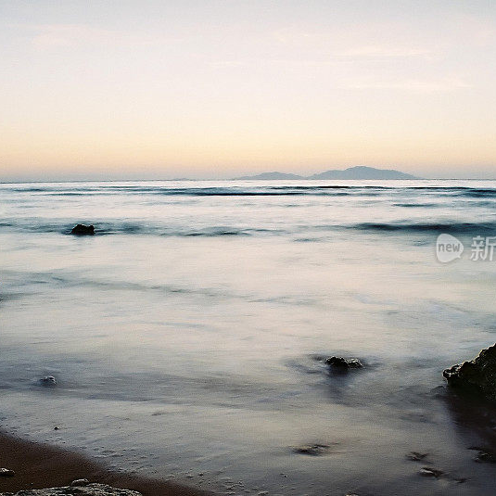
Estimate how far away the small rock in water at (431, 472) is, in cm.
290.4
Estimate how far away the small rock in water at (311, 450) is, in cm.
311.9
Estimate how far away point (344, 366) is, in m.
4.594
